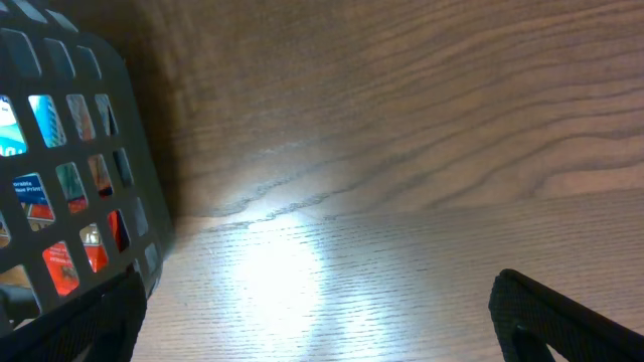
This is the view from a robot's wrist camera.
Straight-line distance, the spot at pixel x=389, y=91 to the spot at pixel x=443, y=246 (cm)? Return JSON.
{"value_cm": 12.9}
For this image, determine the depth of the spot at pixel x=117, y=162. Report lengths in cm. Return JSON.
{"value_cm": 21.7}
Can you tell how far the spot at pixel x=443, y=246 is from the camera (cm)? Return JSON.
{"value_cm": 25.9}
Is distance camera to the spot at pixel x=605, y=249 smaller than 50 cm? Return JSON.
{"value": true}
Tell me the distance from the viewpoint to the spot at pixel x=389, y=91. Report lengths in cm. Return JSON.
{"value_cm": 23.2}
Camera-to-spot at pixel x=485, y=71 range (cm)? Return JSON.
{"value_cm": 22.1}
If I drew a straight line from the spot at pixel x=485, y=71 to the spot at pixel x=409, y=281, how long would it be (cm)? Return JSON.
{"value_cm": 17.0}
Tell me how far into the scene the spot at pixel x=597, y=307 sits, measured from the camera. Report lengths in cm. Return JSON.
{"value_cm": 25.8}
